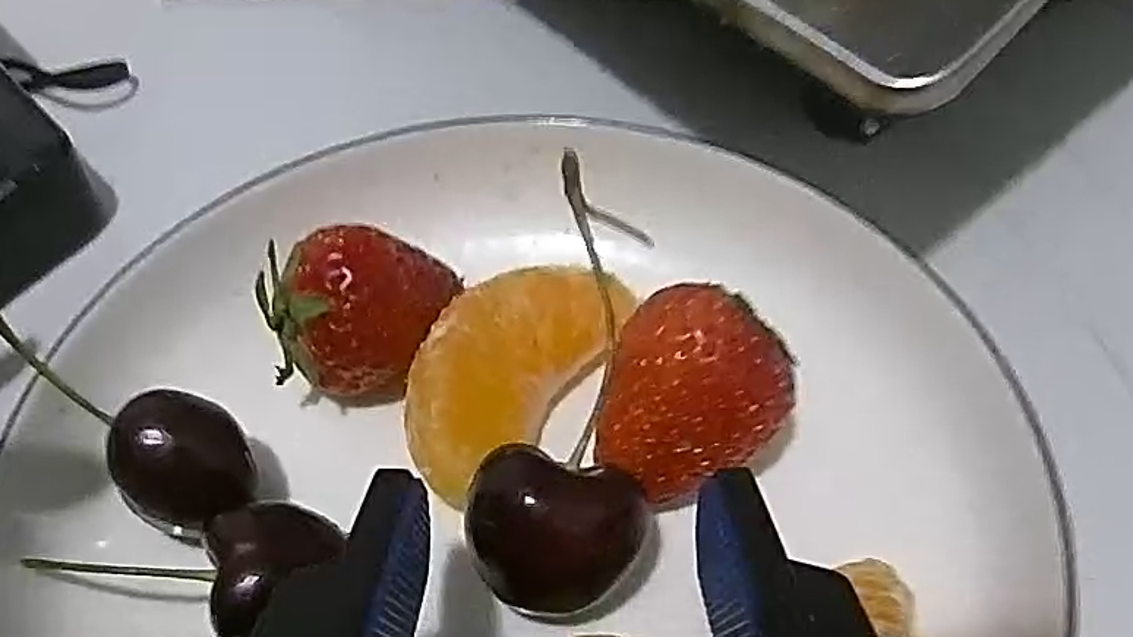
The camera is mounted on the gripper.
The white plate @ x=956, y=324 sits 15 centimetres from the camera.
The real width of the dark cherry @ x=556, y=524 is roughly 3 centimetres.
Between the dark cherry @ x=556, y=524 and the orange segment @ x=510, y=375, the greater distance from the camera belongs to the orange segment.
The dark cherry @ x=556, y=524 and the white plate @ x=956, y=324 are 8 centimetres apart.
